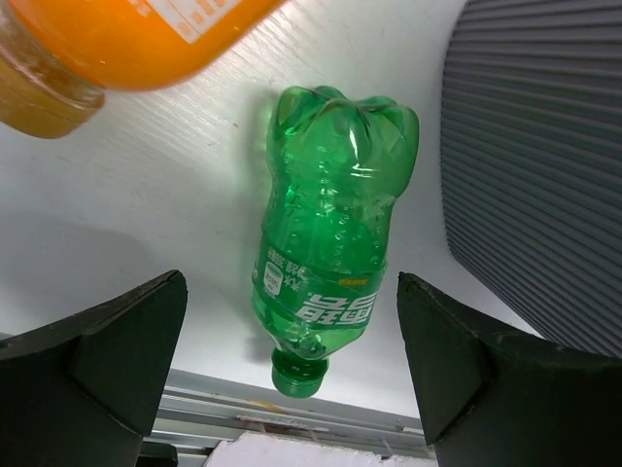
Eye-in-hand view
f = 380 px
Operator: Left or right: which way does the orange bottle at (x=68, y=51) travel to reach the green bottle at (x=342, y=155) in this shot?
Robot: right
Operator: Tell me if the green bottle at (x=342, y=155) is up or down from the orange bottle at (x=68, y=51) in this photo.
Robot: down
